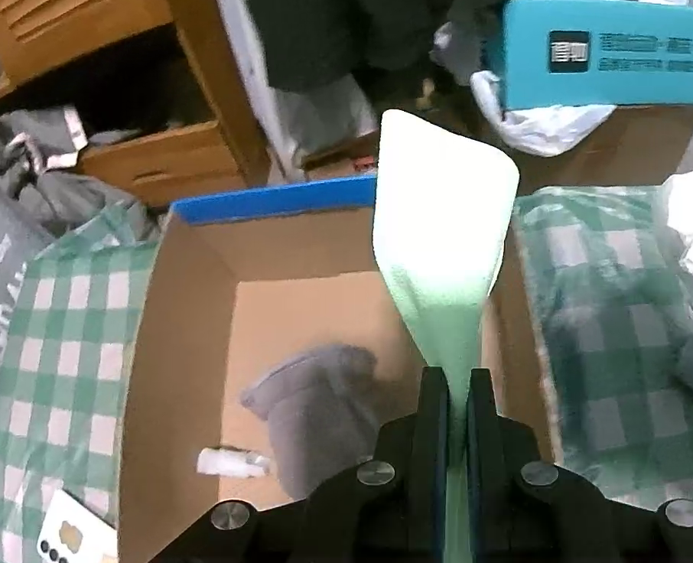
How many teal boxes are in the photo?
Just one
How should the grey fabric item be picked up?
Pinch a fold of the soft fabric firmly and lift it straight up, clear of the sides around it.
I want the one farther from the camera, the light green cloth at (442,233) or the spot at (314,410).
spot at (314,410)
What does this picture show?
A black gripper holds a pale green, flat-ended tool over an open cardboard box containing a grey fabric item and a small white object, with a green and white checked cloth on either side.
